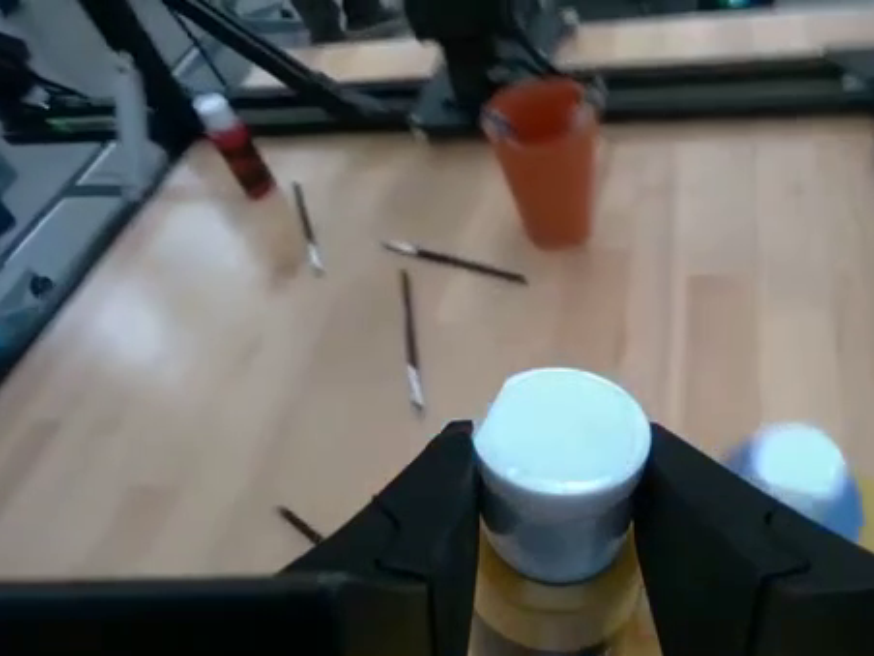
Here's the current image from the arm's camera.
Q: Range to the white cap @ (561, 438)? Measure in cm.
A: approx. 9.4 cm
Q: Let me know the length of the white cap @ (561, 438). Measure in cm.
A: approx. 3.3 cm
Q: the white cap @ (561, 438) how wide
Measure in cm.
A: approx. 2.3 cm
